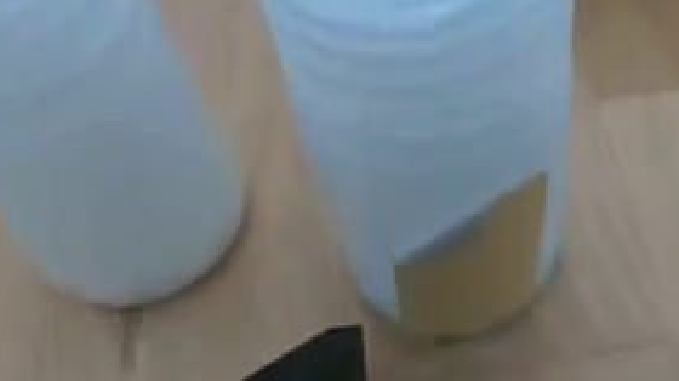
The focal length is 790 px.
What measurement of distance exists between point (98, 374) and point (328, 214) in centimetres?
4.2

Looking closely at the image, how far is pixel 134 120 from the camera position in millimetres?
104

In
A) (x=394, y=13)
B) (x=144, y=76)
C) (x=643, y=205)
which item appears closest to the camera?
(x=394, y=13)

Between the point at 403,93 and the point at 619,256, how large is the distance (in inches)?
2.36

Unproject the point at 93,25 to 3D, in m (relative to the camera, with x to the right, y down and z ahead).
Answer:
(-0.026, -0.018, 0.094)

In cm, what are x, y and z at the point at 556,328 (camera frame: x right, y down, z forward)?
(3.2, 2.1, 11.5)

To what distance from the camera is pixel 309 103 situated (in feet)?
0.282

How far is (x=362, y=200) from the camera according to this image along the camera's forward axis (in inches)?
3.76

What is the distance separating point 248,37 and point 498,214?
8.4 cm

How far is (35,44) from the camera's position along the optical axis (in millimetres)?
90

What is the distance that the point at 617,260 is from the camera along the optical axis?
119mm

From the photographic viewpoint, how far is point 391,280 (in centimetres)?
10.7

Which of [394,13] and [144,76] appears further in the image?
[144,76]

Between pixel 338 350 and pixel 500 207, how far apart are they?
26 millimetres

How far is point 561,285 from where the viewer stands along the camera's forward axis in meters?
0.119

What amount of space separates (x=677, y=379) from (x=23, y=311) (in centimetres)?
10.2

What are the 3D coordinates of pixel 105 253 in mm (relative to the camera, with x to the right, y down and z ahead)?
(-32, 9, 117)

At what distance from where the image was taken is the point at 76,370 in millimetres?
127

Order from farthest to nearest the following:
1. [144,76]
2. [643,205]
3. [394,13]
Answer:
1. [643,205]
2. [144,76]
3. [394,13]

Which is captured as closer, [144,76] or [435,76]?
[435,76]

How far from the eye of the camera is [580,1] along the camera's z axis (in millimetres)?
153

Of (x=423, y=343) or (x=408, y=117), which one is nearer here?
(x=408, y=117)

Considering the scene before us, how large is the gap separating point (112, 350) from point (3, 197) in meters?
0.031
